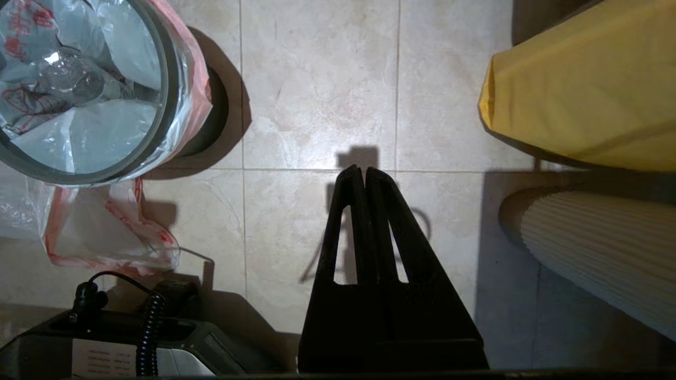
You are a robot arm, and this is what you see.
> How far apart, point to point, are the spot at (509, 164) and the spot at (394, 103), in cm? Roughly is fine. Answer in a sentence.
The actual distance between the spot at (509, 164) and the spot at (394, 103) is close to 26 centimeters.
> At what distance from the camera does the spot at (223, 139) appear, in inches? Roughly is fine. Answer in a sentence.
In camera coordinates, the spot at (223, 139) has a depth of 27 inches.
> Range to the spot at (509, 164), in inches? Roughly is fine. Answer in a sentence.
The camera is separated from the spot at (509, 164) by 27 inches.
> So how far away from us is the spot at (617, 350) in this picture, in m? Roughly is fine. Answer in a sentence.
In camera coordinates, the spot at (617, 350) has a depth of 0.72 meters.
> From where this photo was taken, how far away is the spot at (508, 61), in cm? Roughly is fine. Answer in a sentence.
The spot at (508, 61) has a depth from the camera of 57 centimeters.
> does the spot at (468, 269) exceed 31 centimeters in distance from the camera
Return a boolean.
True
